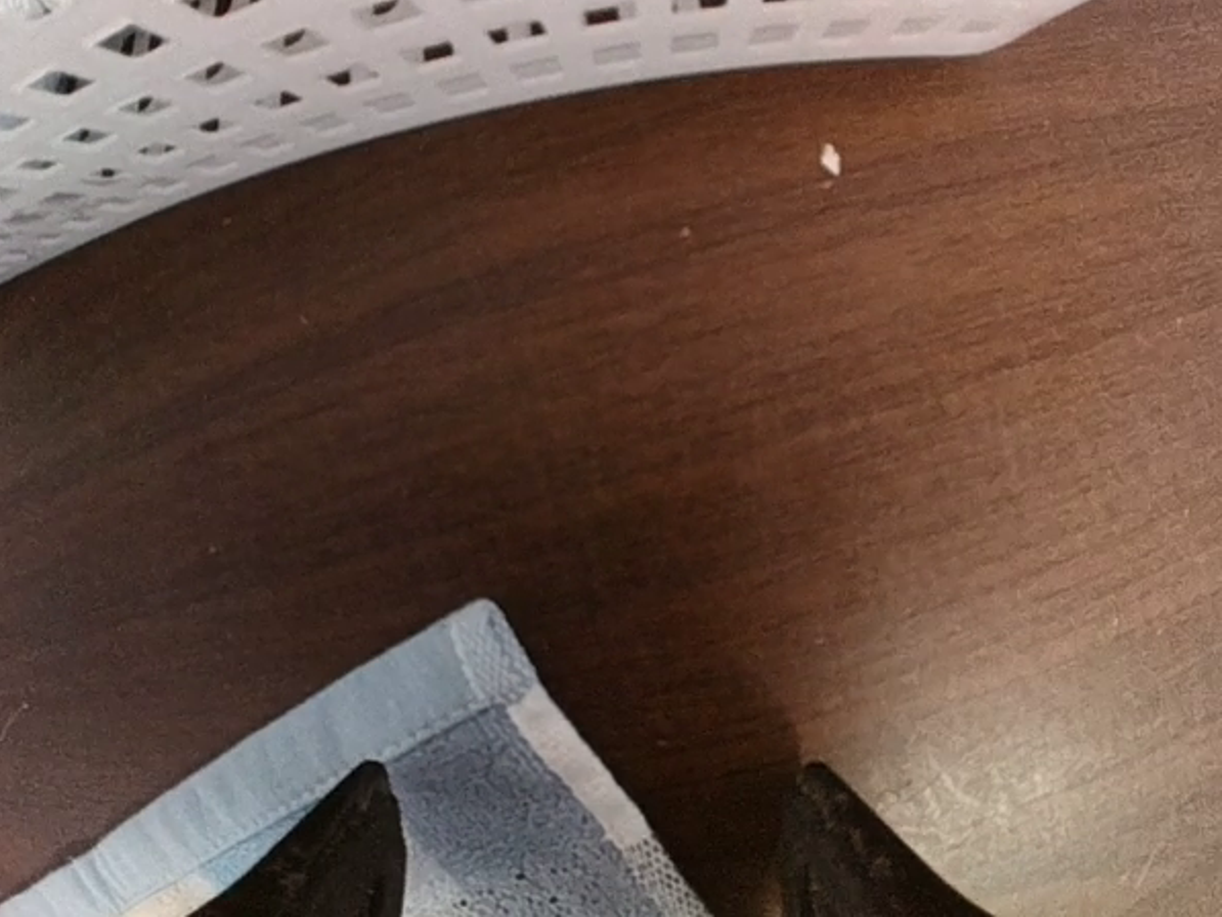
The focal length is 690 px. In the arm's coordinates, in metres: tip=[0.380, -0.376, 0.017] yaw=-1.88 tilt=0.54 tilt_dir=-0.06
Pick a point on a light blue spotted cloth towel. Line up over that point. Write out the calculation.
Light blue spotted cloth towel: pixel (518, 825)
Where the gripper would land: (596, 788)
Gap right in the picture ≈ -0.013 m
Gap up in the picture ≈ -0.008 m
Picture right, in the arm's axes = (cos(yaw), sin(yaw)) = (cos(-1.88), sin(-1.88)) = (-0.304, -0.953)
Picture up, in the arm's axes = (-sin(yaw), cos(yaw)) = (0.953, -0.304)
Move = gap right * picture right + gap up * picture up = -0.013 * (-0.304, -0.953) + (-0.008) * (0.953, -0.304) = (-0.004, 0.015) m
Goal = tip + move = (0.380, -0.376) + (-0.004, 0.015) = (0.376, -0.361) m
Distance to move = sqrt((-0.004)^2 + 0.015^2) = 0.016 m
Lined up to begin with (within 0.02 m)? 0.016 < 0.02, so yes
